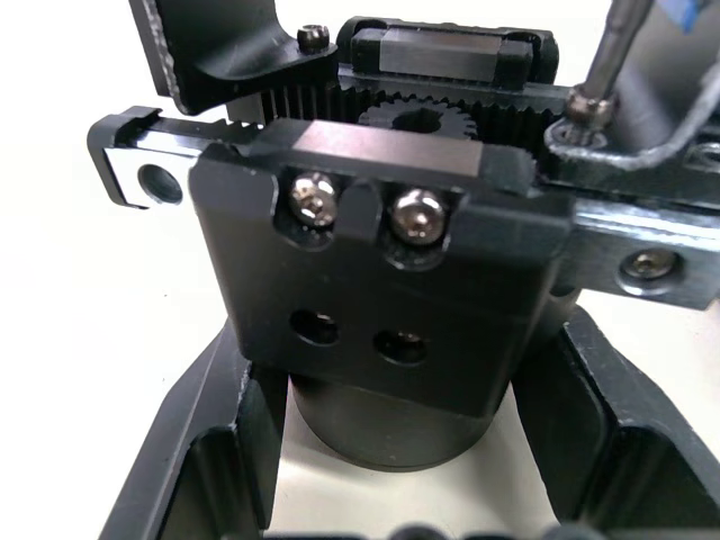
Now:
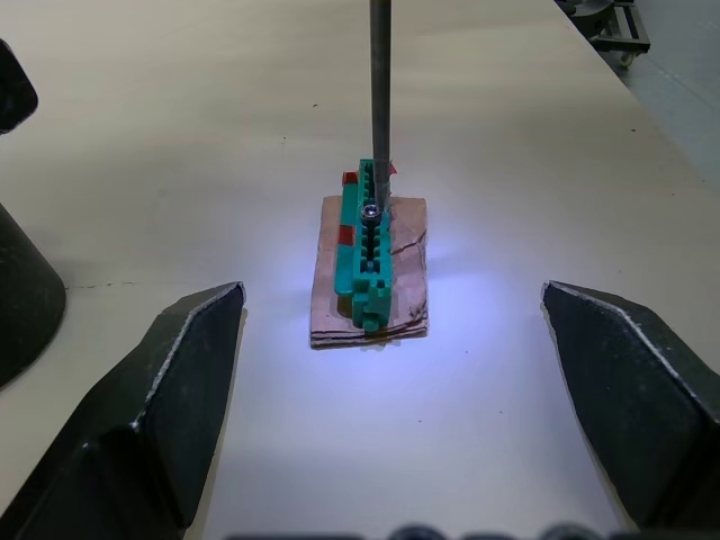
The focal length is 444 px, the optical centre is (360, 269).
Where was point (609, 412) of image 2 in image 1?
on the gripper
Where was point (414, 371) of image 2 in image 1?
out of view
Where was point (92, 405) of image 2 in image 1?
on the gripper
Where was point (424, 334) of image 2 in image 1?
out of view
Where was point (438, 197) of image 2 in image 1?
out of view
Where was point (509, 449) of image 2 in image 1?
out of view
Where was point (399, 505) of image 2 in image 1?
out of view
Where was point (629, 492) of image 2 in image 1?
on the gripper
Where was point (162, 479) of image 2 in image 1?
on the gripper
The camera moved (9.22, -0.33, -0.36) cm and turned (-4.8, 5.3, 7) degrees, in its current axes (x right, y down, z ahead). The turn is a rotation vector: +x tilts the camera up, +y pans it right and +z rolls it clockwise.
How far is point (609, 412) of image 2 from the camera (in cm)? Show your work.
Same point in image 1: it moves with the camera, so can't triangulate
Depth ≈ 7.5 cm
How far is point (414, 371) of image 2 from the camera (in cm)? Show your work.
Same point in image 1: out of view, so can't triangulate
Depth ≈ 9.7 cm
